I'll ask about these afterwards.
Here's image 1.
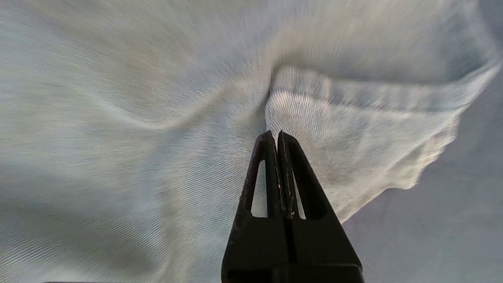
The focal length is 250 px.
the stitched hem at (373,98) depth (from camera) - 19.5 cm
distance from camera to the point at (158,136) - 15.8 cm
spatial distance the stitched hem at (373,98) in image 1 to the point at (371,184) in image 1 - 7.8 cm
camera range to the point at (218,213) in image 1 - 17.7 cm
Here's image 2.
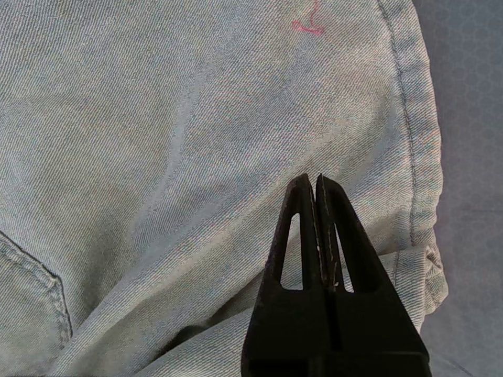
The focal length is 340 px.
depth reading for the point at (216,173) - 18.8 cm
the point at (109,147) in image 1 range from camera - 15.1 cm
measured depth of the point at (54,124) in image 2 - 19.8 cm
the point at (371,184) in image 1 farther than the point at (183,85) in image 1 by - 7.3 cm
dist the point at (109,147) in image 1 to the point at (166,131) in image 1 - 3.4 cm
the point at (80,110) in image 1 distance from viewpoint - 13.8 cm
